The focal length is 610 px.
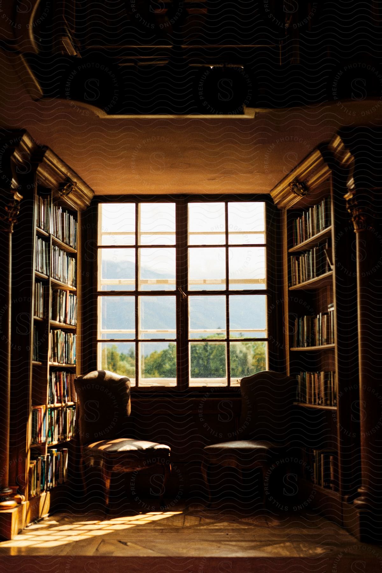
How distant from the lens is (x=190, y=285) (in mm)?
5496

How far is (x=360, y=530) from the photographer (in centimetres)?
372

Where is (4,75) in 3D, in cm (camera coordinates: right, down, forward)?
(-102, -115, 332)

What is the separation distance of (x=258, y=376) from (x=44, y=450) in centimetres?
180

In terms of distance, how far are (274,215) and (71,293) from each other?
76.9 inches

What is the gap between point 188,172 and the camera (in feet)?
16.0

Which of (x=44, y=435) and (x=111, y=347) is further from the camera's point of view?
(x=111, y=347)

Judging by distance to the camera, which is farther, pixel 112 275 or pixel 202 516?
pixel 112 275

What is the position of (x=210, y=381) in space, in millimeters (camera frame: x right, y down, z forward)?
(170, 834, 5359)

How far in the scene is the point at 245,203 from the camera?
5.59 metres

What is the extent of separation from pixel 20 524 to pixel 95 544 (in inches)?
21.2

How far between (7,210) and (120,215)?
1698 millimetres

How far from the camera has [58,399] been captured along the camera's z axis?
4734mm

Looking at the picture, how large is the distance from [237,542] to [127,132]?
2.69 metres

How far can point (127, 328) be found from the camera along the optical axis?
5.44 metres

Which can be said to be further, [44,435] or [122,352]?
[122,352]

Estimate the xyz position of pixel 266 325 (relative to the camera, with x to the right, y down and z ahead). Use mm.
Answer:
(673, 352, 5445)

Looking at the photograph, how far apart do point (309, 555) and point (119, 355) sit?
2535mm

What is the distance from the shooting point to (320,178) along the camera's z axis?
178 inches

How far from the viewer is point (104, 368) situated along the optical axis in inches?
213

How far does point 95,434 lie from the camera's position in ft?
15.8
